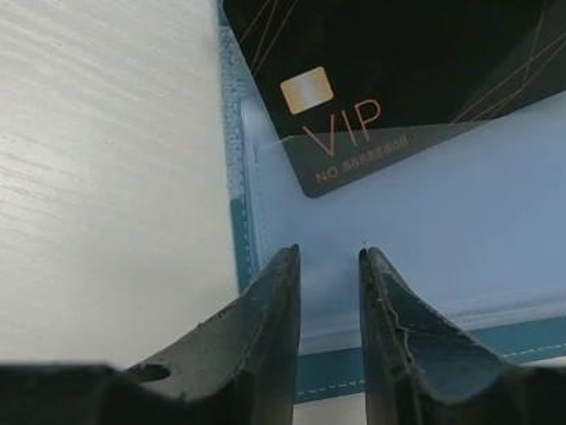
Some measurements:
is the spot at (x=536, y=409) closer than 2 cm to the camera

nope

Depth-wise, which is further back, the card holder seen at (x=415, y=216) or the black credit card seen at (x=415, y=36)?

My answer is the card holder.

Between the card holder seen at (x=415, y=216) and the black credit card seen at (x=415, y=36), what's the distance?

It comes to 4.8 cm.

What depth does the camera see the spot at (x=72, y=103) at?

The spot at (x=72, y=103) sits about 14.4 cm away.

What's farther from the viewpoint: the spot at (x=152, y=21) or the spot at (x=547, y=290)?

Probably the spot at (x=547, y=290).

